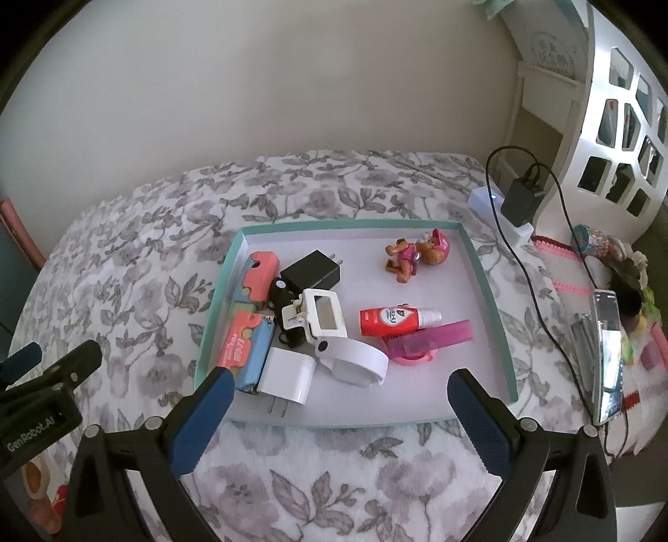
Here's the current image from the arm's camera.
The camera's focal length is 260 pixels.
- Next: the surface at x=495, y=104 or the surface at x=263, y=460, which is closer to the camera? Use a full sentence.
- Out of the surface at x=495, y=104 and the surface at x=263, y=460, closest to the camera is the surface at x=263, y=460.
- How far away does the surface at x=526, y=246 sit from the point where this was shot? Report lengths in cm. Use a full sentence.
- In this image, the depth of the surface at x=526, y=246 is roughly 31.7 centimetres.
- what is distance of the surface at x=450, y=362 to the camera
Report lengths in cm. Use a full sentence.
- The depth of the surface at x=450, y=362 is 22.9 centimetres.
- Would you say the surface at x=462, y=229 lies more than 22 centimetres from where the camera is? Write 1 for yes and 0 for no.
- 1
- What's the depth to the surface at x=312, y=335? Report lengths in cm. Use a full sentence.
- From the lens, the surface at x=312, y=335 is about 21.1 centimetres away.
